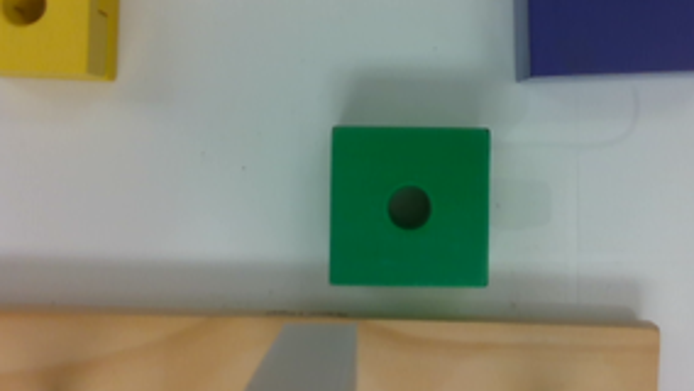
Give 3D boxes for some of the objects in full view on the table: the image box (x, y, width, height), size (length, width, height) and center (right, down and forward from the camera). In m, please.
green block: [330, 127, 161, 159]; [0.057, 0.056, 0.030]; [0.024, 0.003, 0.284] m

